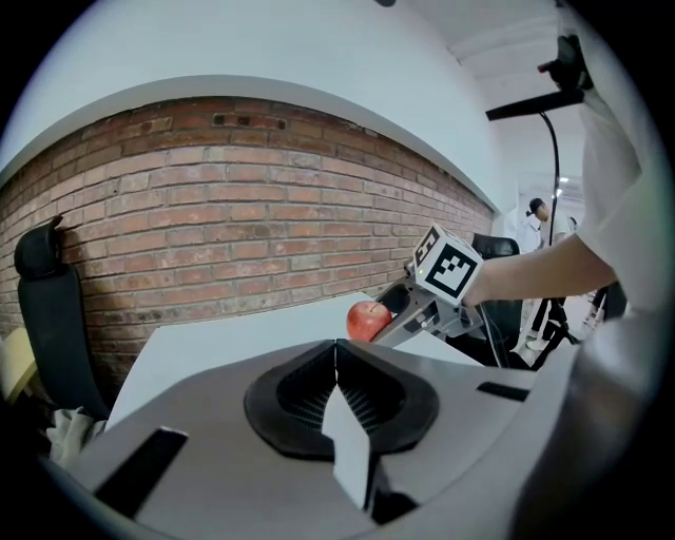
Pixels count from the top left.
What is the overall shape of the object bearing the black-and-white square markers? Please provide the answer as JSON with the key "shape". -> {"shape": "cube"}
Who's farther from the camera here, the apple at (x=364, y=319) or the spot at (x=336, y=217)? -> spot at (x=336, y=217)
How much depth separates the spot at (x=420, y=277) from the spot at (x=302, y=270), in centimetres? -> 39.5
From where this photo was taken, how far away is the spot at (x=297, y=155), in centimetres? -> 45.5
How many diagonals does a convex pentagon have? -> A convex pentagon has five diagonals.
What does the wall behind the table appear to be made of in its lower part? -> Reddish-brown bricks
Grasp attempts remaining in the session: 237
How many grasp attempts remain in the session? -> There are 237 grasp attempts remaining in the session.
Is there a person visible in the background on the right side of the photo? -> Yes, a person is visible in the background on the right side.
